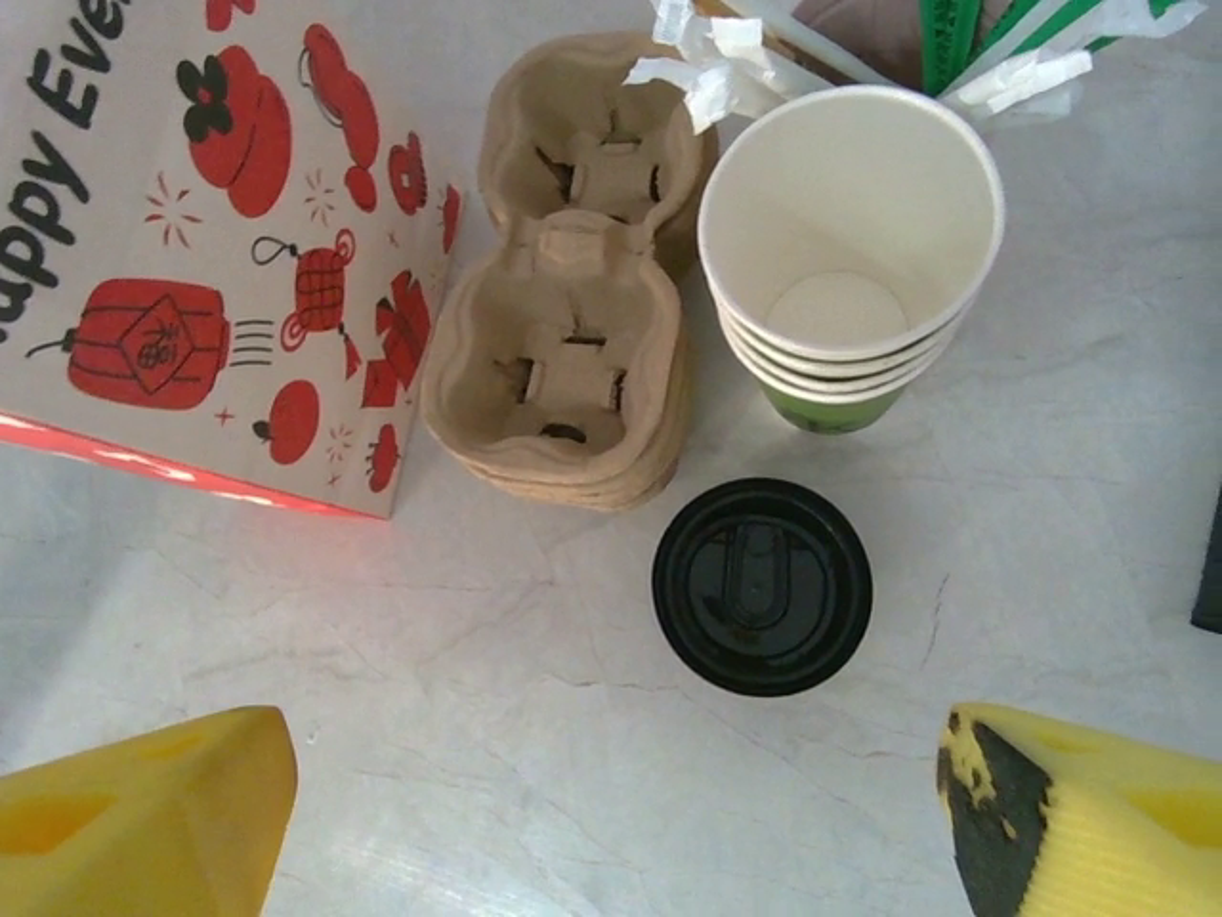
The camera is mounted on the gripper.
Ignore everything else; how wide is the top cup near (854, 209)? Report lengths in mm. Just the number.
88

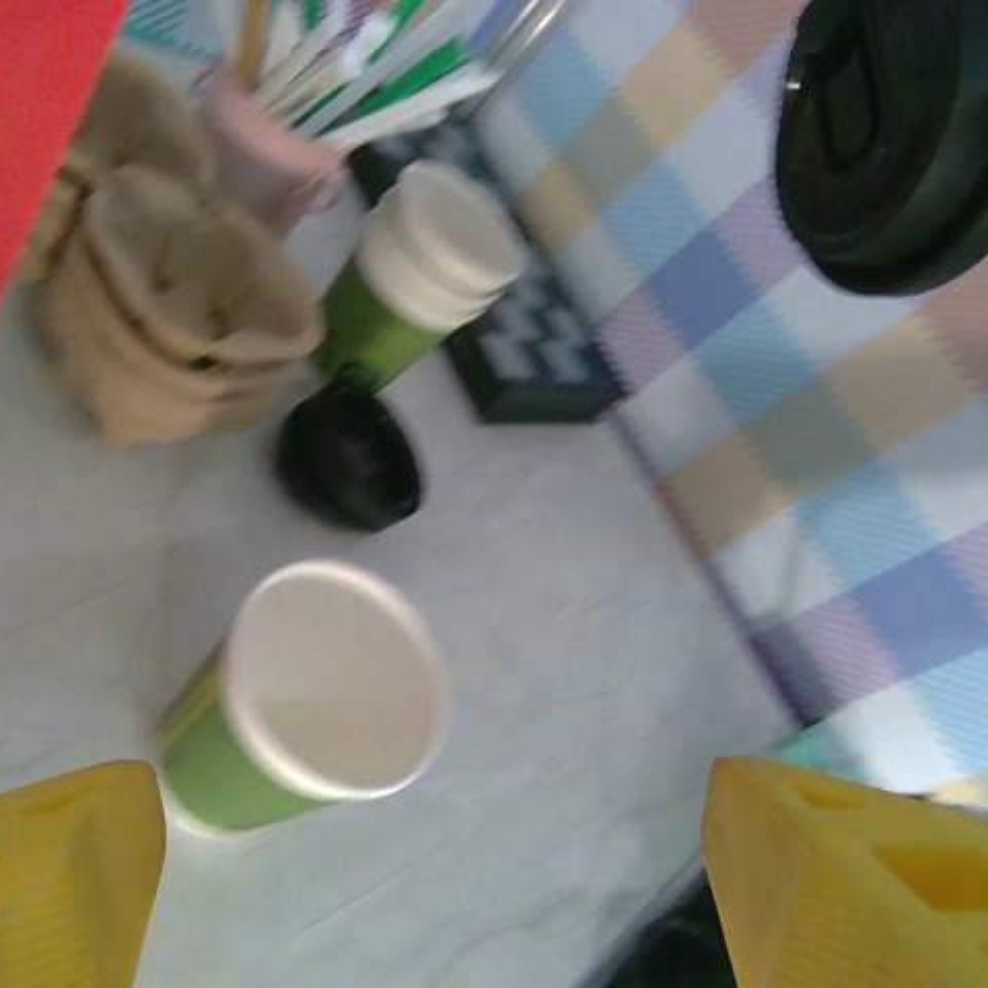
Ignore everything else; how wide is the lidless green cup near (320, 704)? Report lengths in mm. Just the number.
79

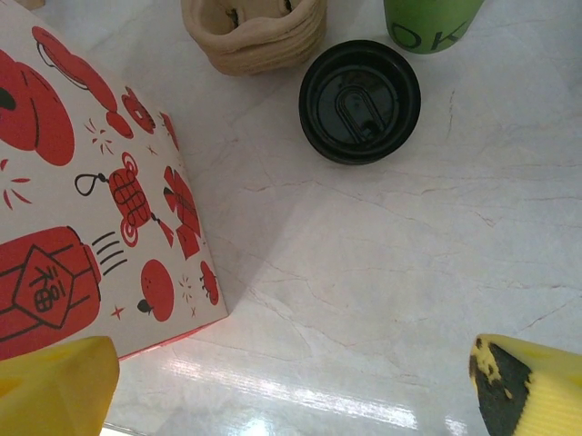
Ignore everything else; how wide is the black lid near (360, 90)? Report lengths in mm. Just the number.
90

